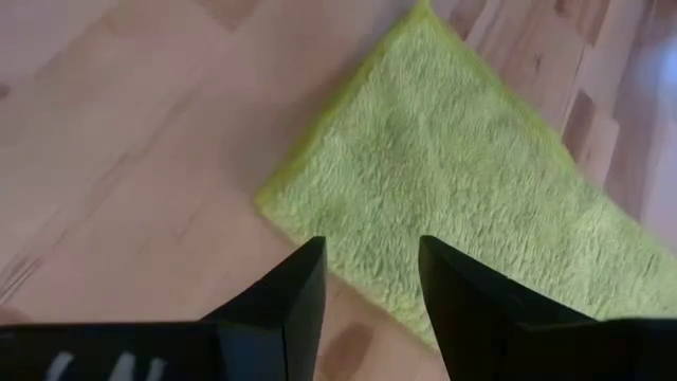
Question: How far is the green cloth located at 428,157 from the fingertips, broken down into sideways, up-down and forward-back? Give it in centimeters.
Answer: Head 3.8 cm to the right, 0.8 cm up and 8.4 cm forward.

